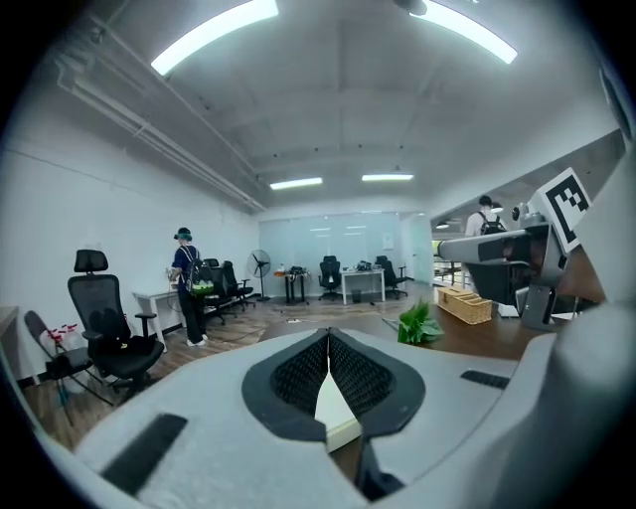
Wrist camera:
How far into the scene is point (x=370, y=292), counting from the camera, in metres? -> 4.11
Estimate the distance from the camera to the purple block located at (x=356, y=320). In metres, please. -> Purple block not visible
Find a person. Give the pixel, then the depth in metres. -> (x=187, y=284), 1.46 m
